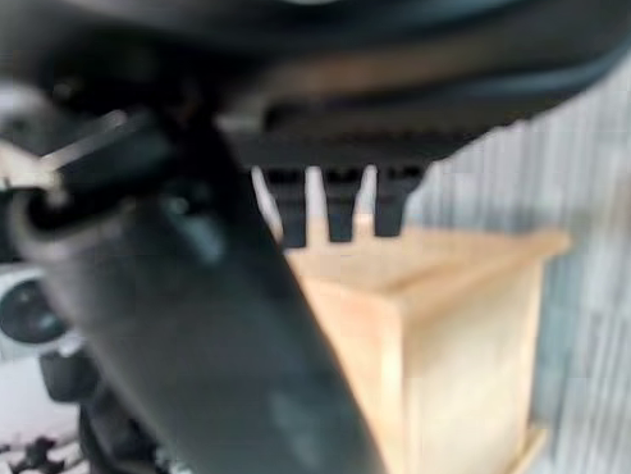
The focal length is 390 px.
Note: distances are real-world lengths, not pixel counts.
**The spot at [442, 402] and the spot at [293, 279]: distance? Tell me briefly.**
Looks like 0.385 metres.

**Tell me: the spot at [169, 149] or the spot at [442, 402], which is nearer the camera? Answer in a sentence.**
The spot at [169, 149] is closer.

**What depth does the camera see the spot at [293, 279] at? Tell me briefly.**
0.083 metres.

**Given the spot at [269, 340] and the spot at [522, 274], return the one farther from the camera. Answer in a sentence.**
It would be the spot at [522, 274].

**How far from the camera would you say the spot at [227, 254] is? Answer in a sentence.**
The spot at [227, 254] sits about 0.073 metres away.

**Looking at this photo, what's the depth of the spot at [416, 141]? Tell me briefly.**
Close to 0.085 metres.

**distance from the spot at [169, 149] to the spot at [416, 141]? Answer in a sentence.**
It's about 0.051 metres.

